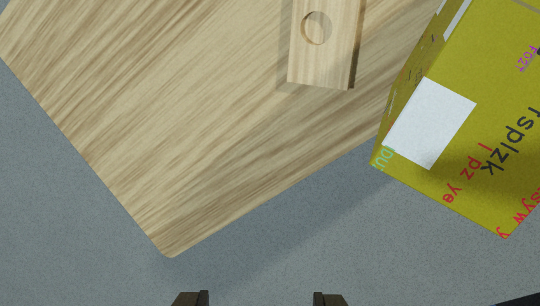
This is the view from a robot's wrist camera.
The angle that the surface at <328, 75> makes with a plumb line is 90°.
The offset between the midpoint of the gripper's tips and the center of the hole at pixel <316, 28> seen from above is 2.6 in.
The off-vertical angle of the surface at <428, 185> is 90°.
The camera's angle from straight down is 29°.
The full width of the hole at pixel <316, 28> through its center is 1.1 in.
